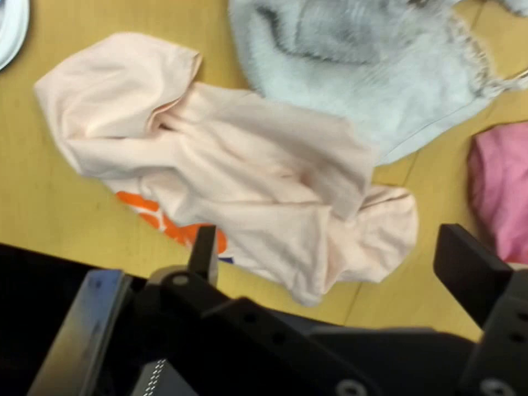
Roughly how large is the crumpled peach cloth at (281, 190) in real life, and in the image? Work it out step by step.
True size ~ 36.1 cm
Edge pixels: (48, 72), (407, 254)
Size in pixels = sqrt((407 - 48)**2 + (254 - 72)**2) = 402 px
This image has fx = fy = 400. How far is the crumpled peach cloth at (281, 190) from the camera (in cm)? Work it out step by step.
Depth = focal length * true size / size in pixels = 400 * 36.1 / 402 = 35.9 cm
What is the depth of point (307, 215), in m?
0.35
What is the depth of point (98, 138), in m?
0.35
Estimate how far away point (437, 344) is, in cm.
9.2
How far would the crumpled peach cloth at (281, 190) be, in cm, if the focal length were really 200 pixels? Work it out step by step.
Depth = focal length * true size / size in pixels = 200 * 36.1 / 402 = 18.0 cm
